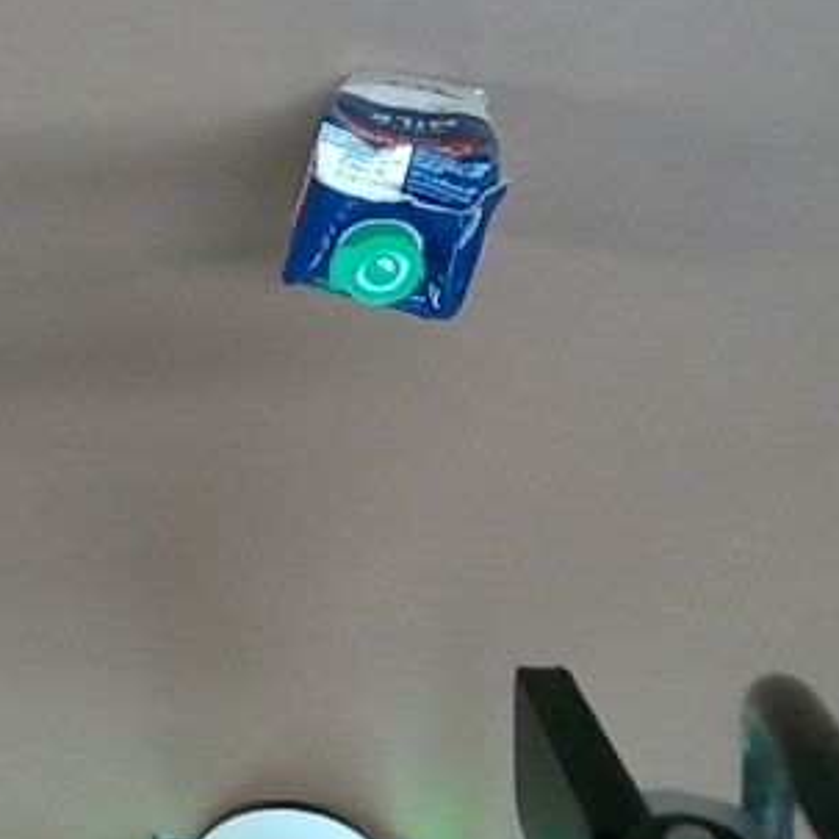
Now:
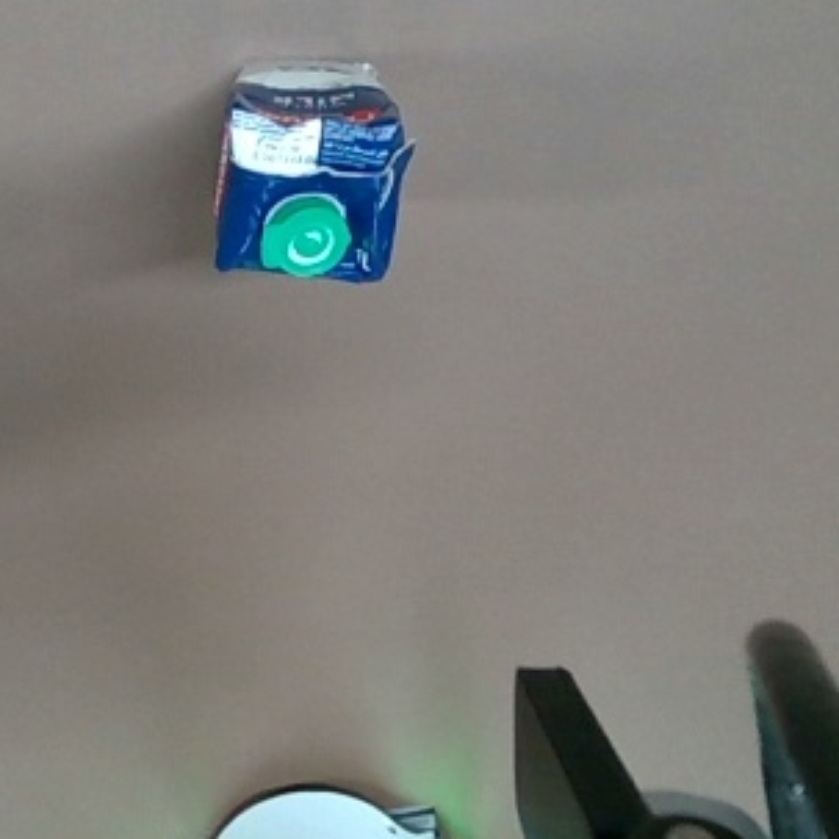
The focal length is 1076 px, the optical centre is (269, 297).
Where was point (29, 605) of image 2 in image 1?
[56, 572]
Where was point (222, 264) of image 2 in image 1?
[289, 277]
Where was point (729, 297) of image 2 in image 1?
[824, 389]
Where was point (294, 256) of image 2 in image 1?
[363, 281]
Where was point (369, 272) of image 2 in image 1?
[439, 310]
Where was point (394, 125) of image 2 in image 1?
[488, 164]
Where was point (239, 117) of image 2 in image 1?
[328, 131]
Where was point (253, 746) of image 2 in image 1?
[254, 753]
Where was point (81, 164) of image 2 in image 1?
[174, 147]
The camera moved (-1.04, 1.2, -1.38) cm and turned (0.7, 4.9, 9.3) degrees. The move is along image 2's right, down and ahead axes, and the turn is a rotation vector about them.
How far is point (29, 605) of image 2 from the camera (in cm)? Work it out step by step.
Match in image 1: (56, 572)
Lens distortion: small
Corrected for the turn = (56, 572) rotated by (-0.7, -4.9, -9.3) degrees = (8, 631)
Disparity in y = 631 − 605 = 26 px
Pixels from centre = 631 − 297 = 334 px
Depth = (focal length × move down − pixels from centre × move ahead) ÷ disparity = (1076 × 1.2 − 334 × (-1.38)) ÷ 26 = (1291.2 − (-460.92)) ÷ 26 = 1752.12 ÷ 26 = 67.4 cm
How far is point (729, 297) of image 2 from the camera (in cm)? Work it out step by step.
Match in image 1: (824, 389)
Lens distortion: small
Corrected for the turn = (824, 389) rotated by (-0.7, -4.9, -9.3) degrees = (721, 318)
Disparity in y = 318 − 297 = 21 px
Pixels from centre = 318 − 297 = 21 px
Depth = (focal length × move down − pixels from centre × move ahead) ÷ disparity = (1076 × 1.2 − 21 × (-1.38)) ÷ 21 = (1291.2 − (-28.98)) ÷ 21 = 1320.18 ÷ 21 = 62.9 cm
